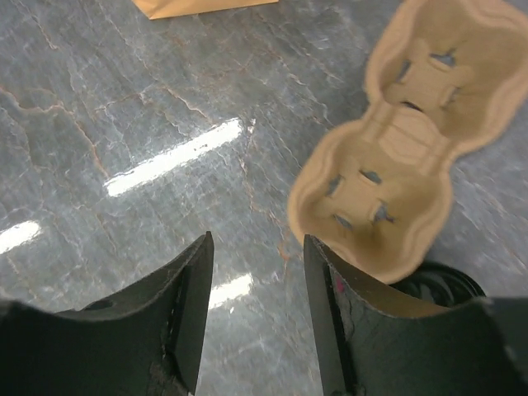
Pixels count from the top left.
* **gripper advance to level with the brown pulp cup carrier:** 96 mm
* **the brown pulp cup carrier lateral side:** right
